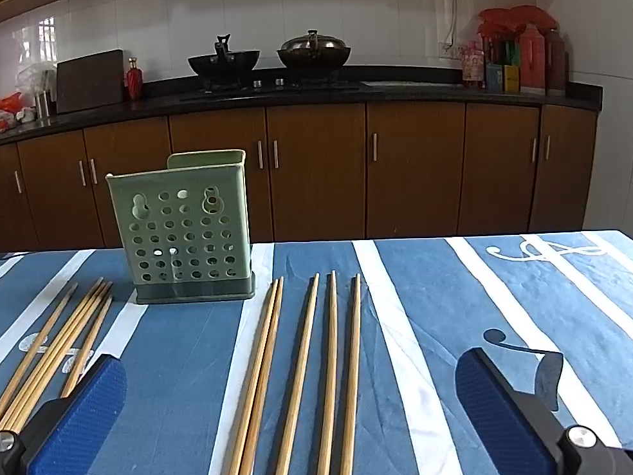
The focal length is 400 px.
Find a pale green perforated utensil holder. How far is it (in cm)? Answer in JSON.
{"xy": [183, 228], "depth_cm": 36.6}
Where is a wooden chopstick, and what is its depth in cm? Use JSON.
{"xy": [312, 298], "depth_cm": 39.1}
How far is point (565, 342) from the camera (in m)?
0.297
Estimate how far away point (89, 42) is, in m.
1.747
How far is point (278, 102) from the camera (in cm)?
138.8
